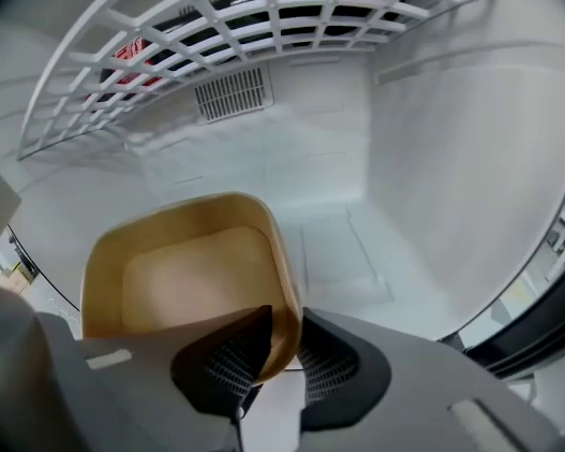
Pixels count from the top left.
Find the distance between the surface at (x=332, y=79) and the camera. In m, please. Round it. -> 0.15 m
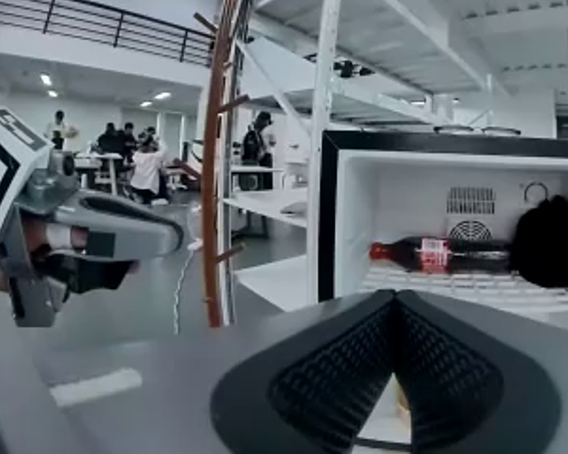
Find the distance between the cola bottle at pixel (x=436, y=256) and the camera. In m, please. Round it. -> 0.41 m
